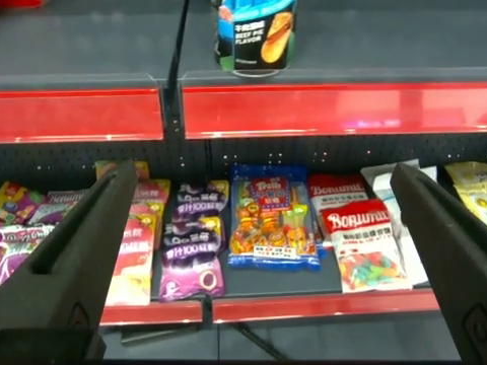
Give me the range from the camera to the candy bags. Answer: 24.2in
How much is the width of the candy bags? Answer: 6.0in
